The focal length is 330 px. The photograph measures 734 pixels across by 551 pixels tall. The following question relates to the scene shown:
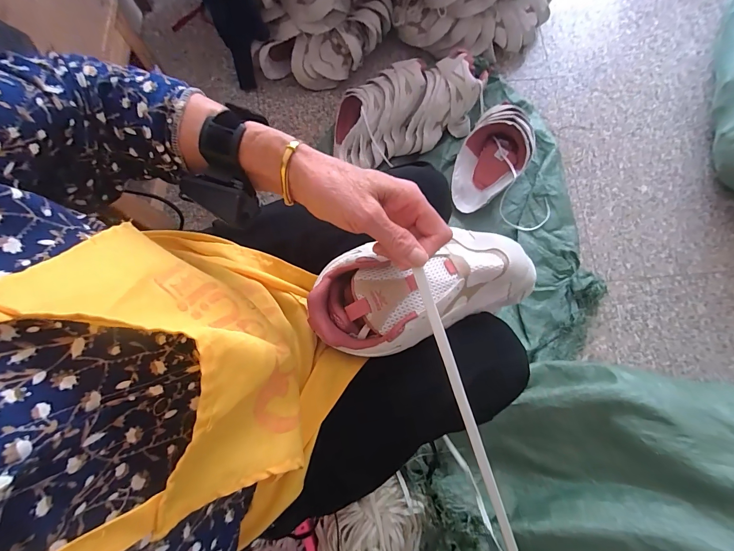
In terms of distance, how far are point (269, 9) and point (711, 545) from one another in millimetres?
1354

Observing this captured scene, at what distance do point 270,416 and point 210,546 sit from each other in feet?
0.293

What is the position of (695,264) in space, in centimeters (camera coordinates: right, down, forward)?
(86.3, -2.9, 87.8)

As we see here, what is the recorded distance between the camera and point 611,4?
1132mm

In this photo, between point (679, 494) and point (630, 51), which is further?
point (630, 51)

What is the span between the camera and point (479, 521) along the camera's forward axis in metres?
0.562

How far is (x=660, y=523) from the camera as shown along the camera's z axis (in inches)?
20.98

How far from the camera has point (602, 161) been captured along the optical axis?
948 mm

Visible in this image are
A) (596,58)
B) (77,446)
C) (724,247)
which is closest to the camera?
(77,446)

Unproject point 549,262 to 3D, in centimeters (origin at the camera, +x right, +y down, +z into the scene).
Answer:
(45.7, -3.2, 83.6)

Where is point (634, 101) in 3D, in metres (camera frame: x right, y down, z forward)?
(0.801, -0.519, 1.002)

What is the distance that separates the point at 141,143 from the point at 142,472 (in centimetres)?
25.0

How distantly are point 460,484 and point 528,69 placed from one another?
1153mm

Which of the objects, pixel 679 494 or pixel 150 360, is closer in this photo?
pixel 150 360

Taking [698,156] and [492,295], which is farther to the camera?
[698,156]

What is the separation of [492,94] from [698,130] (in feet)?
2.056

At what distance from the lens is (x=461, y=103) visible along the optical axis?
2.784ft

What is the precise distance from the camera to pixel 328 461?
0.356 m

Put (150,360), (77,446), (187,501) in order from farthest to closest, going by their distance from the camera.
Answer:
1. (150,360)
2. (187,501)
3. (77,446)

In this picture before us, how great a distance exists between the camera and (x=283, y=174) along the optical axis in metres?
0.267

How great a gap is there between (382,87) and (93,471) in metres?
0.883

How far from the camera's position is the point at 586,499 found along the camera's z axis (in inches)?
23.55

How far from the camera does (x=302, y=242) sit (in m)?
0.385
